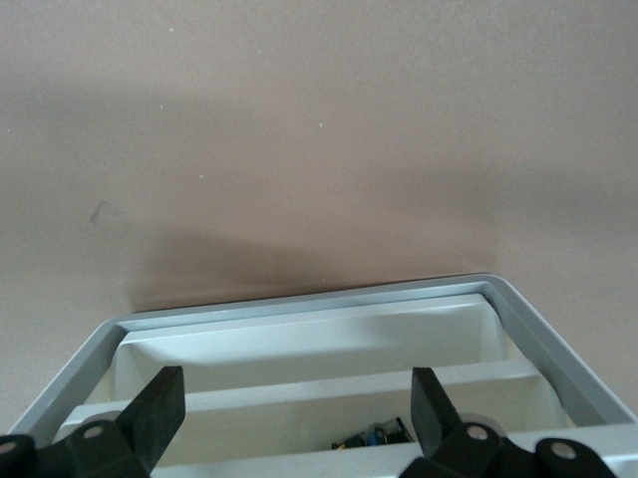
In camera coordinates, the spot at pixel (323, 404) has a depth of 197 millimeters.
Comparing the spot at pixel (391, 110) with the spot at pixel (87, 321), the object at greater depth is the spot at pixel (87, 321).
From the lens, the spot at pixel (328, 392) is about 196 millimeters away.
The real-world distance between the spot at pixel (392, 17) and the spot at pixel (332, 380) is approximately 197 millimeters.
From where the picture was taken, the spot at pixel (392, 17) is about 207 millimeters away.
